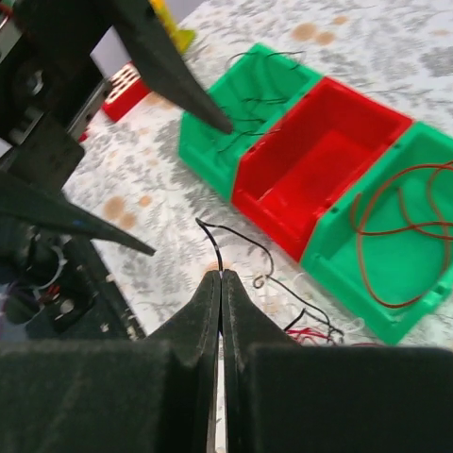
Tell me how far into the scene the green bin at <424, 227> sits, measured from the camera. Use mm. 391 mm
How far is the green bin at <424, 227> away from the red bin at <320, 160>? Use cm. 14.8 cm
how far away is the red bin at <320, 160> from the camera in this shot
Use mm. 471 mm
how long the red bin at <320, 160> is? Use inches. 7.1 in
